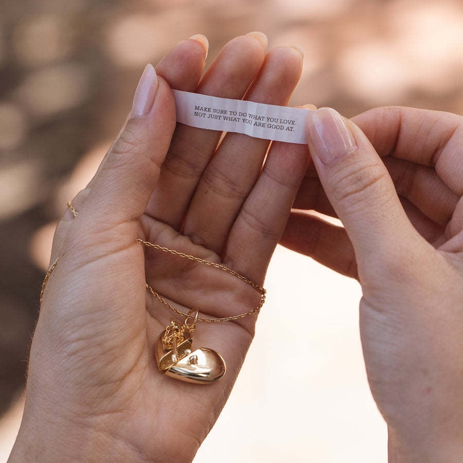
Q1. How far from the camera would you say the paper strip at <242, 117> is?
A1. around 27 cm

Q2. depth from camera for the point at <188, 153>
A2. around 28 cm

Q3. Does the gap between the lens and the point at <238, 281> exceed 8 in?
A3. yes

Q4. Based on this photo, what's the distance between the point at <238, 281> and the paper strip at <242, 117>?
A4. around 6 cm

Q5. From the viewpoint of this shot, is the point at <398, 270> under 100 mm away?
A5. no

